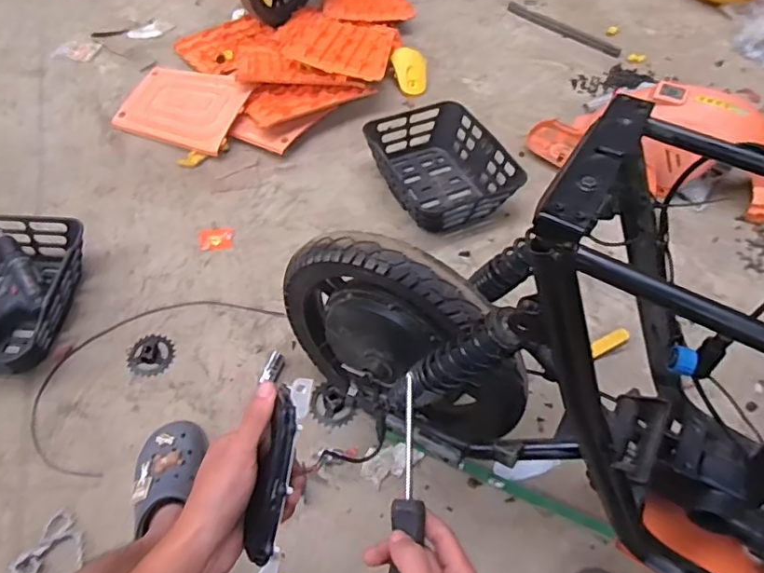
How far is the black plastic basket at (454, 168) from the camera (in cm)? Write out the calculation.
Opposite edges: (397, 113), (485, 219)
True size ≈ 32.4 cm
Size in the image = √((485 − 397)² + (219 − 113)²) = 138 px
Focal length ≈ 550 px
Distance from the camera = focal length × true size / size in the image = 550 × 32.4 / 138 = 129.1 cm
